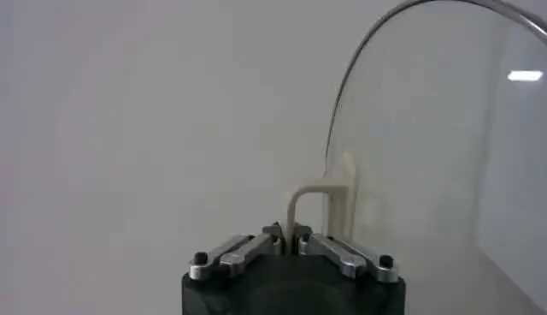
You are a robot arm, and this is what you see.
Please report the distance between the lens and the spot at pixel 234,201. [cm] 59.3 centimetres
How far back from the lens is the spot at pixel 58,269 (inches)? 28.0 inches
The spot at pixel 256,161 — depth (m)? 0.561 metres
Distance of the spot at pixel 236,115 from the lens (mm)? 540 millimetres
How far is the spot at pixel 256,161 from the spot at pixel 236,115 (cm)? 9.7 centimetres
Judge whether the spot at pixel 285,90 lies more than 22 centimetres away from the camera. yes
